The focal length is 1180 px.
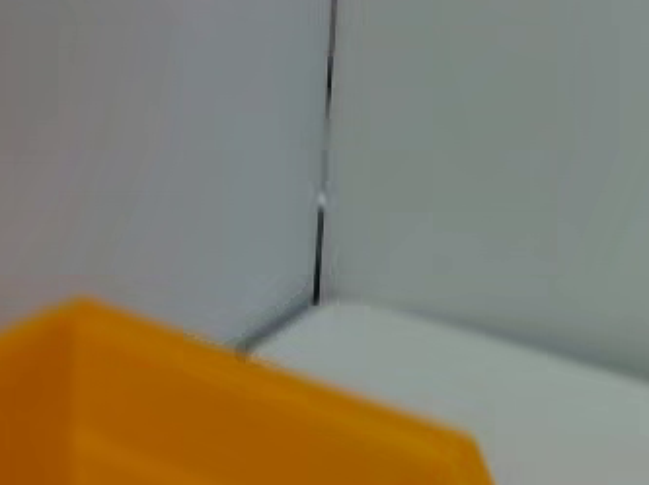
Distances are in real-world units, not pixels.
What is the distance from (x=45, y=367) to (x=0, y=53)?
123mm

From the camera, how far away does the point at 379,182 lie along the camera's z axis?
0.73 meters

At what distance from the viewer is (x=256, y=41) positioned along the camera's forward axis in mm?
631

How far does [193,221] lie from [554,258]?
220 millimetres

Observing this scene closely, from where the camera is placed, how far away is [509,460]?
596mm

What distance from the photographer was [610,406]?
0.65m

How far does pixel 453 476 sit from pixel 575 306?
335 mm

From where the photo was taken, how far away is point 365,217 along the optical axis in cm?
74.4

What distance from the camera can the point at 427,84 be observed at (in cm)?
69.5

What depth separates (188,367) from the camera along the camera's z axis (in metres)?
0.45

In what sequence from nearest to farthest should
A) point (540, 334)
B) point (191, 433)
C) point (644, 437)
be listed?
1. point (191, 433)
2. point (644, 437)
3. point (540, 334)

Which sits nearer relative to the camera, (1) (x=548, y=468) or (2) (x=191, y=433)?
(2) (x=191, y=433)

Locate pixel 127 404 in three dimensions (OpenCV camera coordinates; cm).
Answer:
(-7.6, 6.3, 46.7)

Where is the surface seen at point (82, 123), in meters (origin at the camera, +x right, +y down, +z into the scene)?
(-0.104, -0.052, 0.526)

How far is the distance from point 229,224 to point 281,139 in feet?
0.20

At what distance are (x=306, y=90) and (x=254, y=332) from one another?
0.15 metres

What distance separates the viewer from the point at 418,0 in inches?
26.78

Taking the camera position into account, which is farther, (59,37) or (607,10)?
(607,10)

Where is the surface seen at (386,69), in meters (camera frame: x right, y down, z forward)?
(0.037, -0.103, 0.702)

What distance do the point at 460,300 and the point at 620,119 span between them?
156mm

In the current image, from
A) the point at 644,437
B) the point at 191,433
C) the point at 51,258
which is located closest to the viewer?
the point at 191,433

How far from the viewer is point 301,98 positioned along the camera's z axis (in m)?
0.69

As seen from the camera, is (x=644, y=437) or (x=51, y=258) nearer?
(x=51, y=258)
